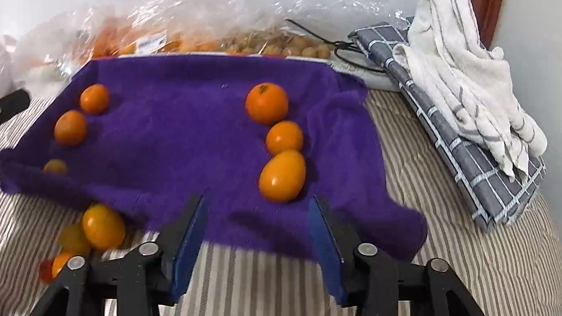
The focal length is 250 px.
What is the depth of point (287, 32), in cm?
34.9
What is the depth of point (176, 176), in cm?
20.2
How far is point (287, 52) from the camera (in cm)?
34.5
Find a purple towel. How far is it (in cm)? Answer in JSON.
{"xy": [176, 132], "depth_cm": 24.1}
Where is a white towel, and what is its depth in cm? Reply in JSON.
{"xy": [468, 82], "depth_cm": 19.3}
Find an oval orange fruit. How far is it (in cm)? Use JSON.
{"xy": [285, 135], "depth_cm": 20.4}
